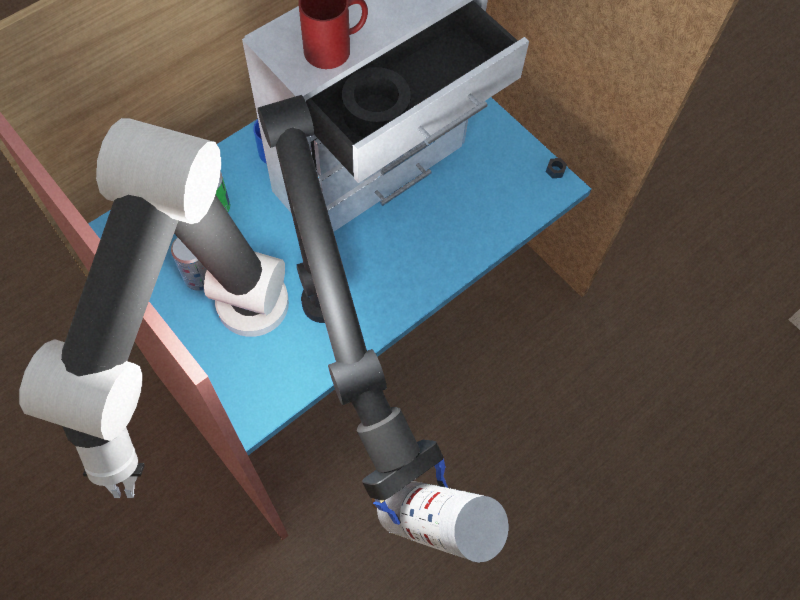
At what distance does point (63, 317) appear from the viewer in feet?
8.198

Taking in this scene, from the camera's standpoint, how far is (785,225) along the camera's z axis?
8.903ft

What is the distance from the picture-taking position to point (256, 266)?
145.6 centimetres

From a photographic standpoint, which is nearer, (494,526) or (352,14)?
(494,526)

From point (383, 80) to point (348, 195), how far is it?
0.290m

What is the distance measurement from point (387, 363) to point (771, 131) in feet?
5.206

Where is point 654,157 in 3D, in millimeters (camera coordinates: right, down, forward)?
(588, -329, 1923)

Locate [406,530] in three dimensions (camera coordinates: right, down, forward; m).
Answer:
(0.010, 0.343, 1.239)

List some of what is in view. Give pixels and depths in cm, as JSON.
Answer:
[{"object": "bottle", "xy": [448, 520], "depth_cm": 112.9}, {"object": "mug", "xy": [329, 34], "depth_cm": 127.4}]

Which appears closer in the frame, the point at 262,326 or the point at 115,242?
the point at 115,242

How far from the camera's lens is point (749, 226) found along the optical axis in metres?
2.708

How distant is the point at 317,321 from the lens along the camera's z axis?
163.1 cm

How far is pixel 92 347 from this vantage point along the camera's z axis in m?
1.069

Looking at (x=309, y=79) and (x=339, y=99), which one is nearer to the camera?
(x=309, y=79)

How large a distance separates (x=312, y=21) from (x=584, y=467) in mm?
1553

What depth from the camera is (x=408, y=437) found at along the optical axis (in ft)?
4.037

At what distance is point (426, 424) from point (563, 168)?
916 millimetres

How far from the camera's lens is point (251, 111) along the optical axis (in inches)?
85.80
